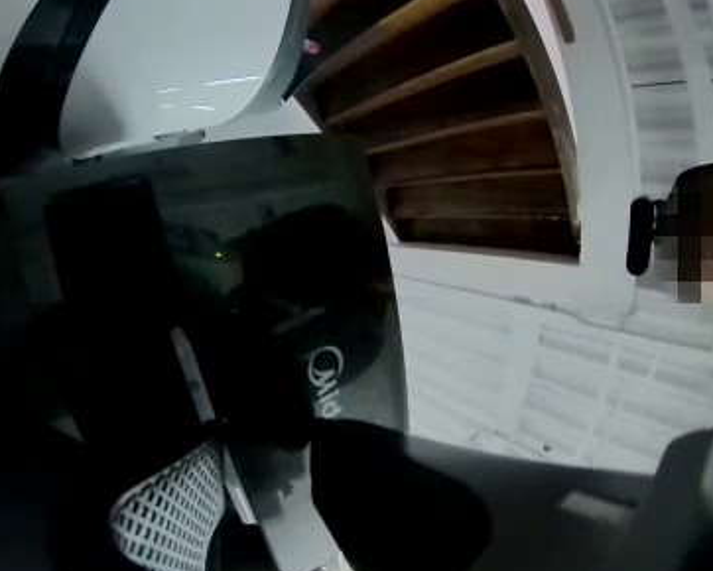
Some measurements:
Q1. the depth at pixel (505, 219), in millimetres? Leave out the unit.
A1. 1733

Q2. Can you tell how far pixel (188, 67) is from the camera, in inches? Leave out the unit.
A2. 10.8

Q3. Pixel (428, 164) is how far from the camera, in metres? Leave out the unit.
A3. 1.687

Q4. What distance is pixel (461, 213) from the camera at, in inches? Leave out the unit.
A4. 71.3

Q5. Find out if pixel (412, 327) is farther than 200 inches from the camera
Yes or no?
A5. No.

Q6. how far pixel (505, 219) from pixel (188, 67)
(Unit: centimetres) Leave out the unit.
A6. 181.1

